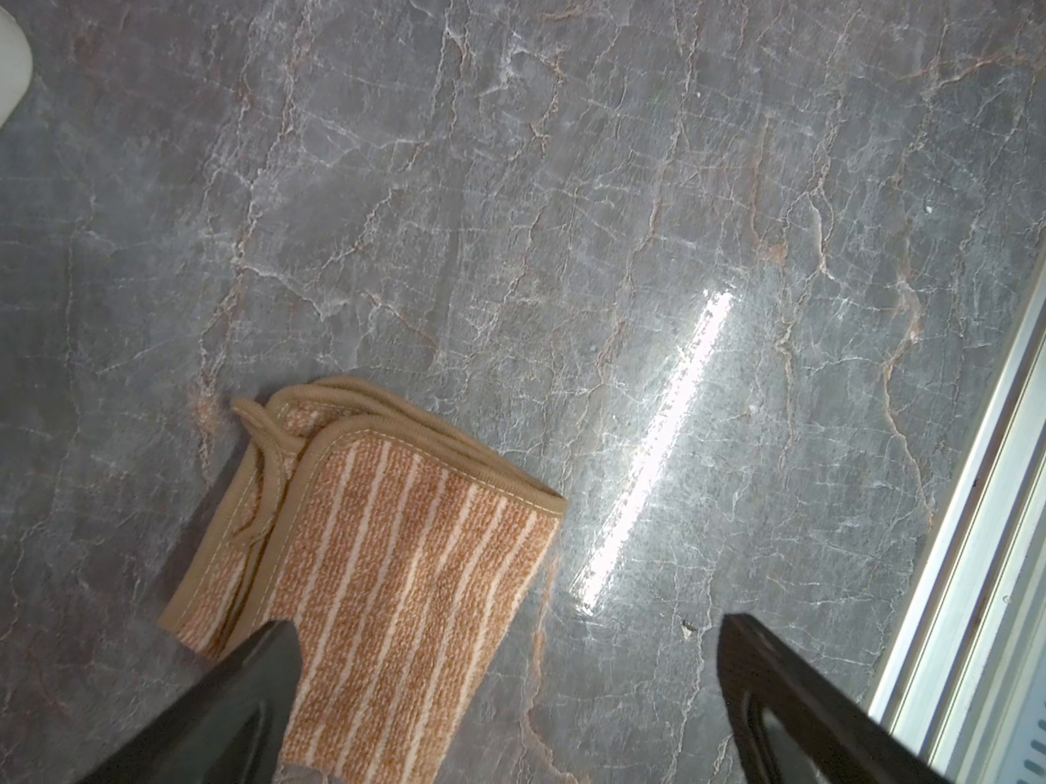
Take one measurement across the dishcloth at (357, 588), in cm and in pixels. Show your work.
True size ≈ 12.4 cm
Edges: (214, 517), (494, 656)
Size in the image = √((494 − 214)² + (656 − 517)²) = 313 px
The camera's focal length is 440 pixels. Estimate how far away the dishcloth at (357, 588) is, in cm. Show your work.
Distance = focal length × true size / size in the image = 440 × 12.4 / 313 = 17.4 cm
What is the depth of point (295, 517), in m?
0.176
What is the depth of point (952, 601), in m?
0.244
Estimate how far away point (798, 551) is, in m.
0.231
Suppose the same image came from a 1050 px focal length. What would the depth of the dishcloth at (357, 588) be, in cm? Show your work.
Distance = focal length × true size / size in the image = 1050 × 12.4 / 313 = 41.6 cm
